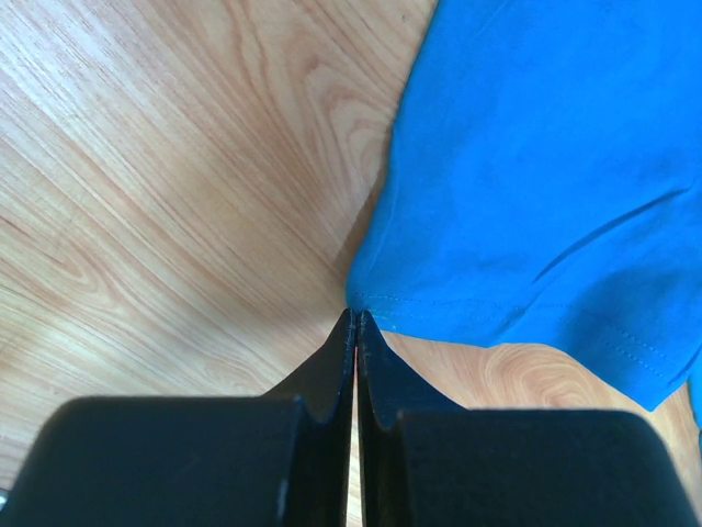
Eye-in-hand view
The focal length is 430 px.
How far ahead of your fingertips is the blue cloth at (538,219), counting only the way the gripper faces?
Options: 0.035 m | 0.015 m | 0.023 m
0.035 m
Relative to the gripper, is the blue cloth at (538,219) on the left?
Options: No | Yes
No
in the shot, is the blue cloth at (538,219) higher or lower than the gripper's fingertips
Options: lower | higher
higher
